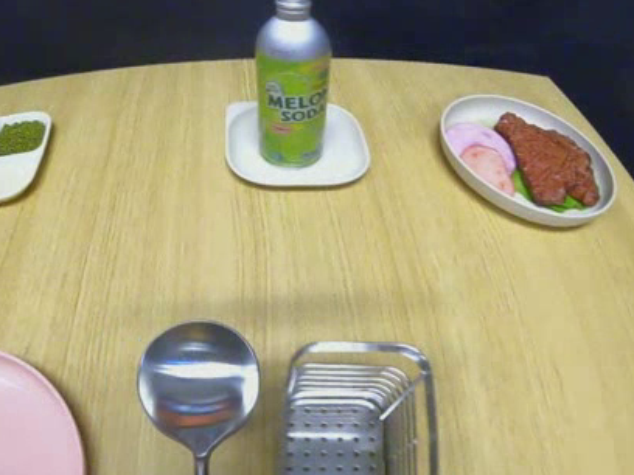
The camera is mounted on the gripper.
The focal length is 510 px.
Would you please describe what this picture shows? A light-coloured tabletop holds a green and silver melon soda bottle on a white dish, a bowl with brown meat and sliced vegetables, a ladle-like utensil, a perforated basket, part of a pink plate and part of a white dish with something green in it.
Please identify which of the point at (347, 152) and the spoon at (201, 390) is nearest the camera. Use a full sentence. The point at (347, 152) and the spoon at (201, 390) differ in depth, and the closer of them is the spoon.
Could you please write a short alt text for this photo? A drink bottle, dishes of food and metal kitchenware are spread out on a table.
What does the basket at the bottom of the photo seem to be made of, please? It seems to be made of shiny metal, probably stainless steel.
Determine the distance from the wooden table at (131, 250) to the green soda bottle at (292, 76). Use a full sentence. The green soda bottle at (292, 76) lies at a distance from the wooden table at (131, 250) of about 210 mm.
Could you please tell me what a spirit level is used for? A spirit level is used to check whether a surface is perfectly horizontal or vertical.
